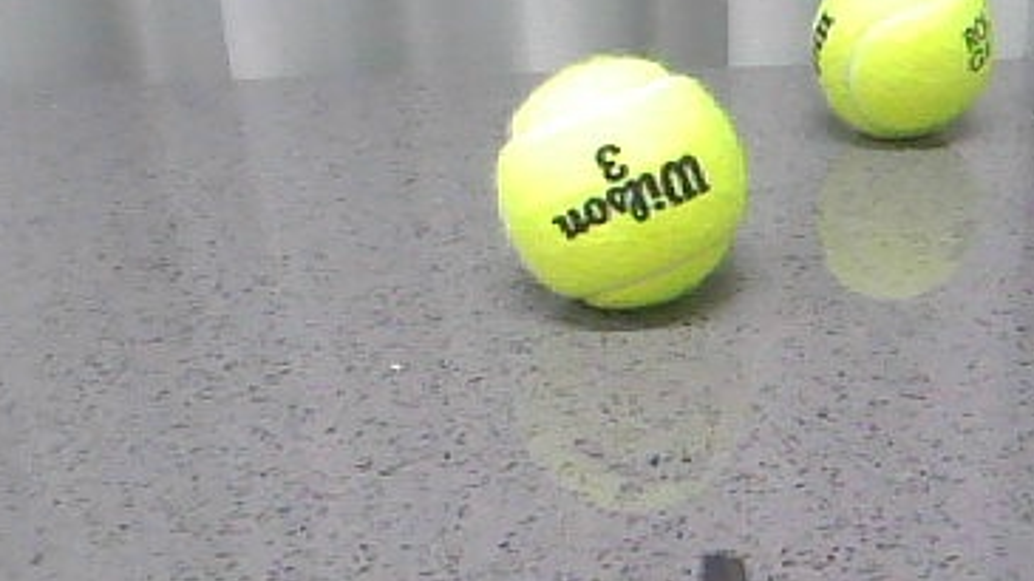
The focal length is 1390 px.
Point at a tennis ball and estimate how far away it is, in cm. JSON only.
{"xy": [621, 179], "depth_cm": 34.8}
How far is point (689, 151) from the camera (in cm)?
35.3
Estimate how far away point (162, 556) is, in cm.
28.0
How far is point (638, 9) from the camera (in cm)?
64.6
